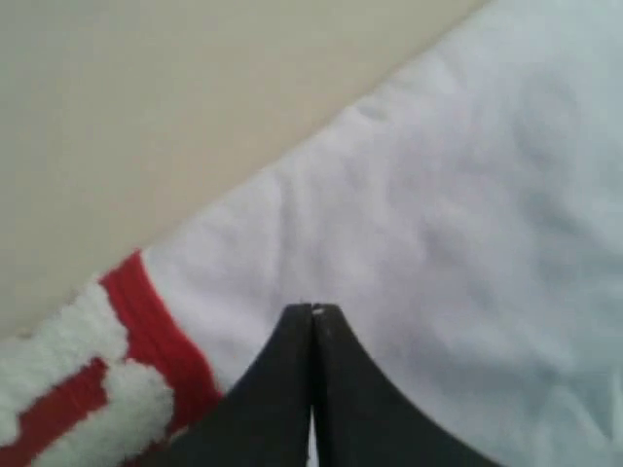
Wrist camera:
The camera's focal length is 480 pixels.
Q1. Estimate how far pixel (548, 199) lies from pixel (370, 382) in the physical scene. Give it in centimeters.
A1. 11.4 cm

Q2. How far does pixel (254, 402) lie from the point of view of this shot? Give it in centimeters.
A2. 7.4 cm

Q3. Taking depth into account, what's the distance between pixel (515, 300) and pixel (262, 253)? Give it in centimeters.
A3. 8.6 cm

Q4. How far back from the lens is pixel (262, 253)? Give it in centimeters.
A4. 17.1 cm

